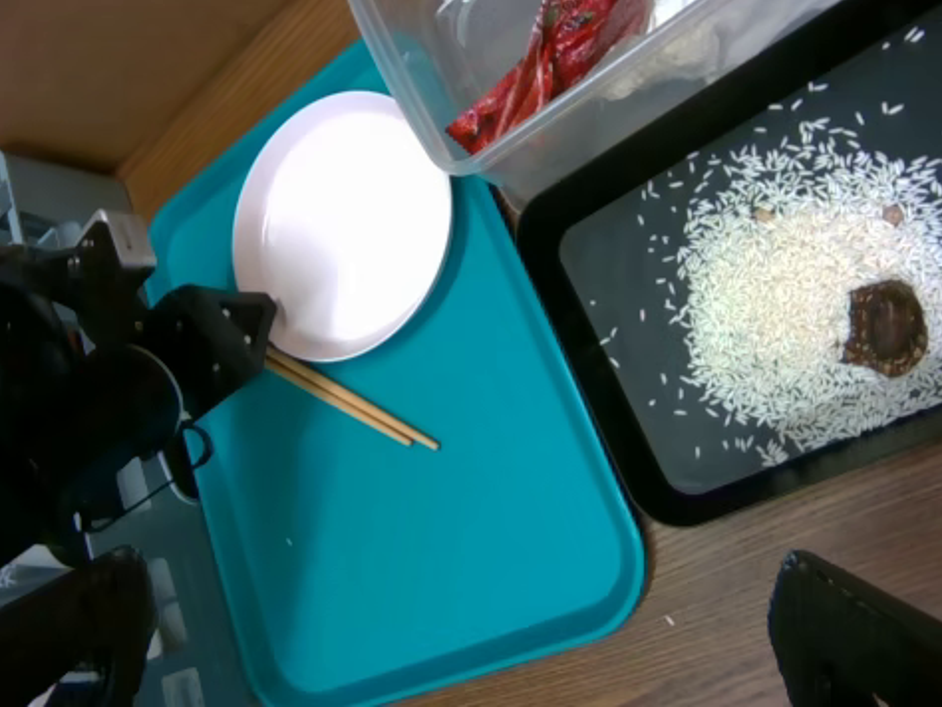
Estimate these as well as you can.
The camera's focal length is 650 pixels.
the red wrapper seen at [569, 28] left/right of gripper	right
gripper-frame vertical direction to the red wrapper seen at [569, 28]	up
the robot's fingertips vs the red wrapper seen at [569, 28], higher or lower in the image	lower
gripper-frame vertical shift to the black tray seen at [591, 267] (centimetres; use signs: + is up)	-4
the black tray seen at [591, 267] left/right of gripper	right
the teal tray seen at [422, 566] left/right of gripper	left
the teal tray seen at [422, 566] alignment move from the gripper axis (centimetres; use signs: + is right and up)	[-3, -23]
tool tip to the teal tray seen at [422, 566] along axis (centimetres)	24
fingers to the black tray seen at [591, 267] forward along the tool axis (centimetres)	28
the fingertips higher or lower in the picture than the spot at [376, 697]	higher
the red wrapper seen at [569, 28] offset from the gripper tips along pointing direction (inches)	11
